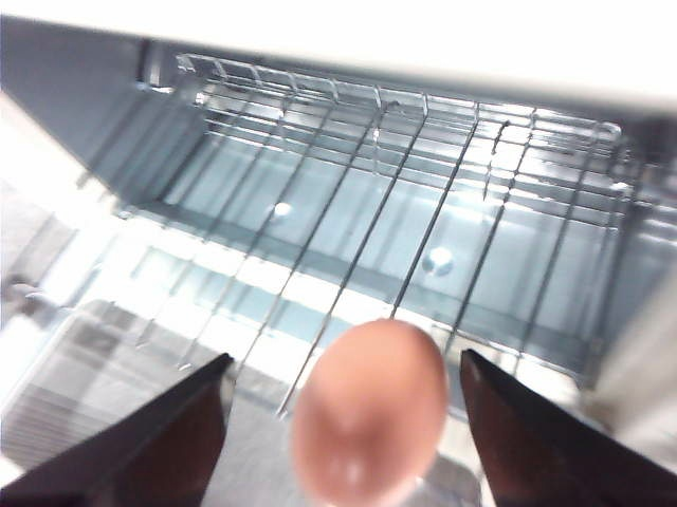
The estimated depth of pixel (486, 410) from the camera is 10 cm.
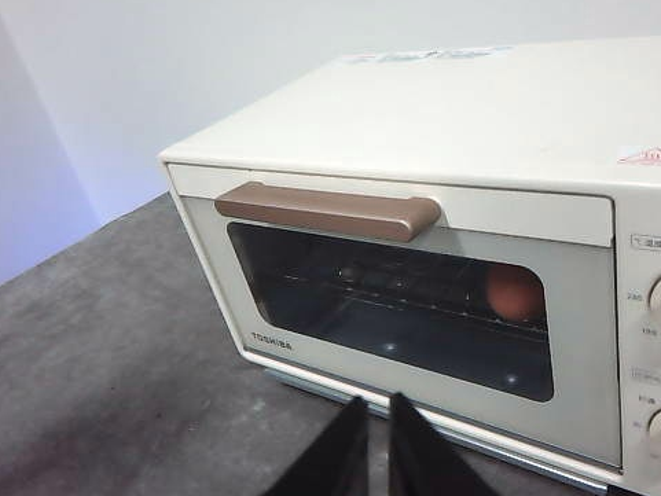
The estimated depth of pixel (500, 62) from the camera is 41 cm.
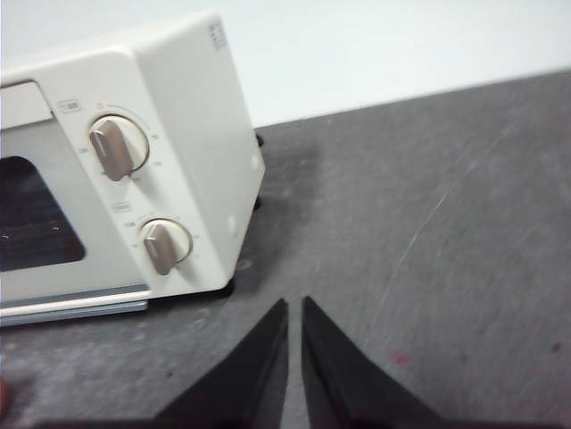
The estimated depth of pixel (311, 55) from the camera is 67 cm.
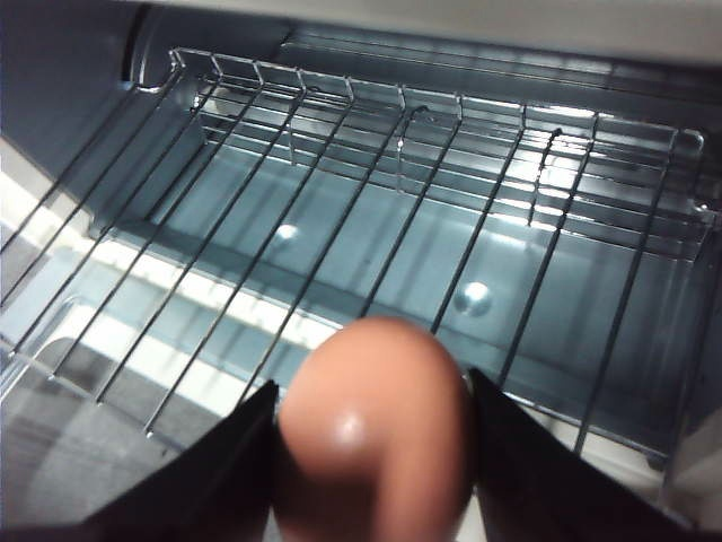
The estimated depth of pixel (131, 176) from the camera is 28 cm.
